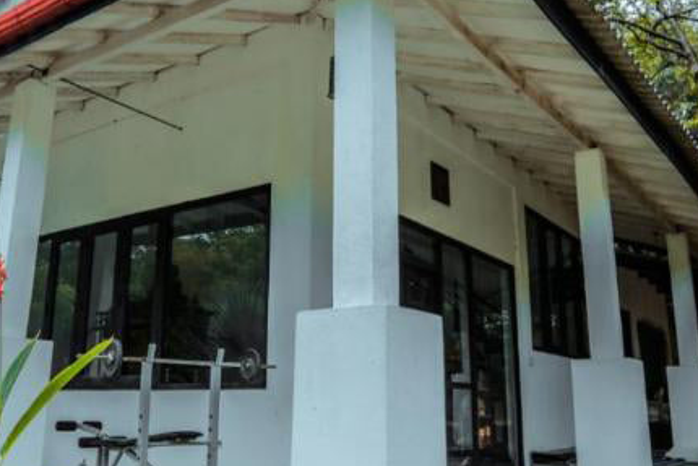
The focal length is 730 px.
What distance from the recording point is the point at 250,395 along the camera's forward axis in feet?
19.2

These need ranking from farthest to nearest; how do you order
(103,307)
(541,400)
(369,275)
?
(541,400) → (103,307) → (369,275)

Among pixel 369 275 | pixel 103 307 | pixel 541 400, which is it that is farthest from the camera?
pixel 541 400

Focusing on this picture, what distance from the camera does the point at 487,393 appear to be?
7284mm

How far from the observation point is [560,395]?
29.4 ft

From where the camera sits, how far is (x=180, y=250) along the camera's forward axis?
6.51 metres

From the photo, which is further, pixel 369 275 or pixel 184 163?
pixel 184 163

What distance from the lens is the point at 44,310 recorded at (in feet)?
24.7

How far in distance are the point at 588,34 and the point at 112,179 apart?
4.69 m

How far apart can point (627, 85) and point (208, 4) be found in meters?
3.00

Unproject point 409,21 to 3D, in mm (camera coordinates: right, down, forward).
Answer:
(407, -1468, 5059)

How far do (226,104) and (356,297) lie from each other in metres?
3.72

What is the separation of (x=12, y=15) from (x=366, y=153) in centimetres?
278

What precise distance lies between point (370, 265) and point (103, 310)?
182 inches

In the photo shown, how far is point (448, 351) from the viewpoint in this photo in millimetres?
6757

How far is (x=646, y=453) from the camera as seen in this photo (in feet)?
19.2

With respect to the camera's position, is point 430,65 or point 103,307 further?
point 103,307

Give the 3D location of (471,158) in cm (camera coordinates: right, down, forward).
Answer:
(123, -78, 758)

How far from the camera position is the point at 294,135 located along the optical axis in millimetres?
5857

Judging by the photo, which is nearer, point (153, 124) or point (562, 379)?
point (153, 124)

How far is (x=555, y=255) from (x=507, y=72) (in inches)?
196

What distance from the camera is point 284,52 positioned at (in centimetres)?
604

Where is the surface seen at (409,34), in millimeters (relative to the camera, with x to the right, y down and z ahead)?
(427, -1446, 5312)
